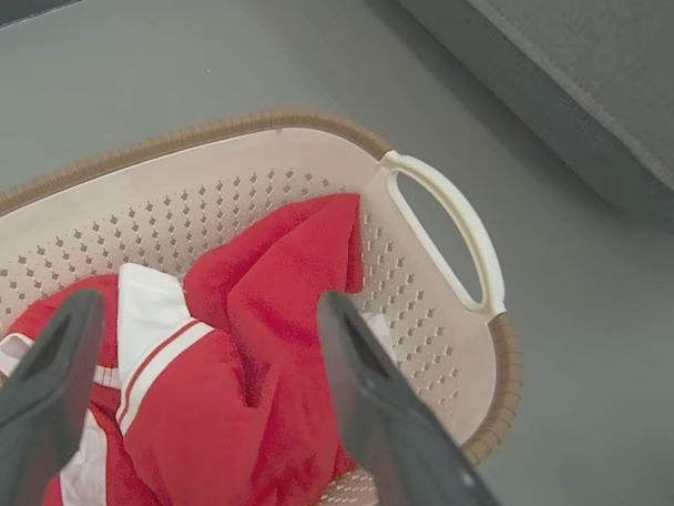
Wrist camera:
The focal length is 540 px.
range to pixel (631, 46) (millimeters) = 406
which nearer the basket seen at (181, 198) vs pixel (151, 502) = pixel (151, 502)
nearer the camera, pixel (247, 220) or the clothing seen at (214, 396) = clothing seen at (214, 396)
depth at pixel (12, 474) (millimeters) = 62
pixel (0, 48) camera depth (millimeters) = 492
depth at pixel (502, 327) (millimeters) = 298
